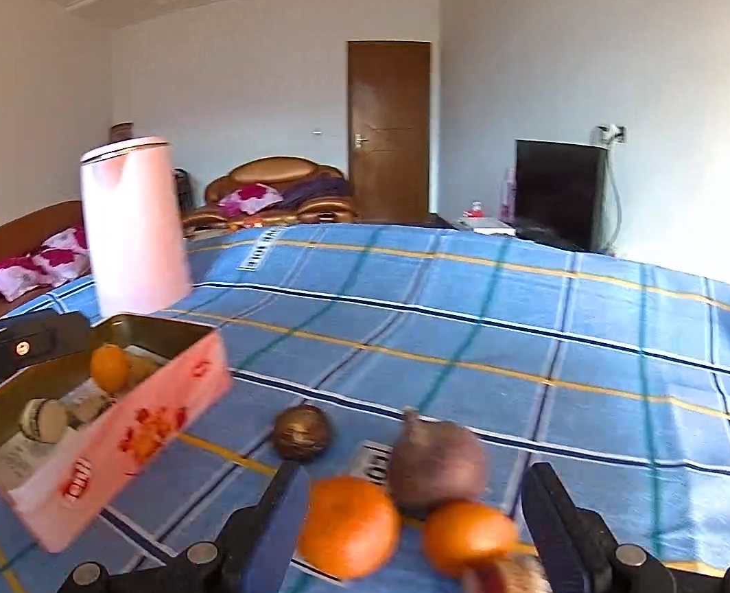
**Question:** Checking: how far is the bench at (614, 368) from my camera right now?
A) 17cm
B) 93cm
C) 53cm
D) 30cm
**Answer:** D)

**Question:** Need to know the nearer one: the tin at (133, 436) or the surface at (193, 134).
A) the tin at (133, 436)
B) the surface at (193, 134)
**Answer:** A)

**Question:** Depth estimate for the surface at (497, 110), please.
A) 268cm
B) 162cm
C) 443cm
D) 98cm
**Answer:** A)

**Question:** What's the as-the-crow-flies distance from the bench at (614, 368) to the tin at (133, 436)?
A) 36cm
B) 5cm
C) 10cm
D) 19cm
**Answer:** A)

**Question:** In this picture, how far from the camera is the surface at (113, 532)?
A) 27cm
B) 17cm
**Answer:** B)

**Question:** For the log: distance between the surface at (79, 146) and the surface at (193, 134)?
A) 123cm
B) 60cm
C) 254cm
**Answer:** A)

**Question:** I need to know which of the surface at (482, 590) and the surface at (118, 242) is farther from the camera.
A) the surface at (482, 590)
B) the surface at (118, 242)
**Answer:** B)

